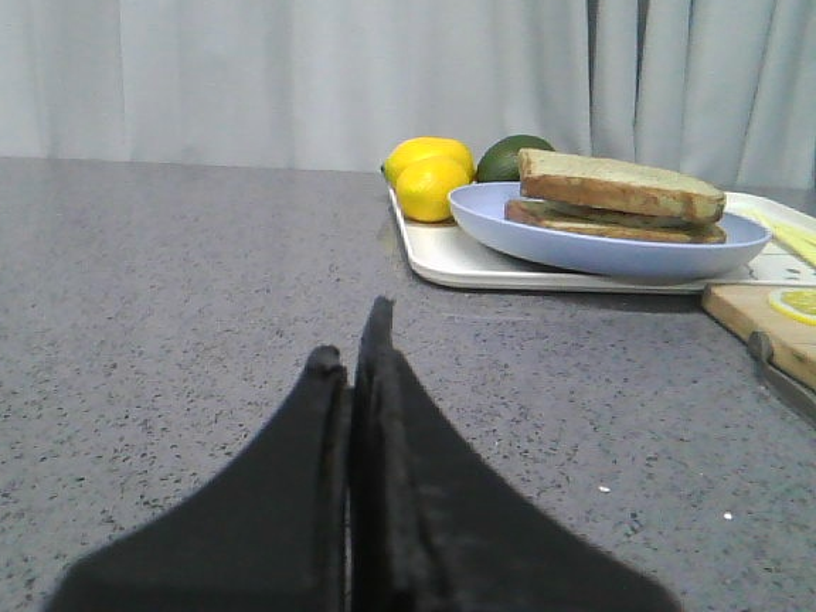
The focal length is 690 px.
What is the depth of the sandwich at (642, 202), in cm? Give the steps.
Actual span ≈ 13.8 cm
Edges: (520, 186), (723, 213)
Apparent span = sqrt((723 - 520)^2 + (213 - 186)^2) = 205 px
Distance from the camera = focal length * actual span / apparent span = 690 * 13.8 / 205 = 46.4 cm
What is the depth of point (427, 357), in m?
0.36
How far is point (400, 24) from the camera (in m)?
0.74
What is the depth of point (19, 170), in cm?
71.5
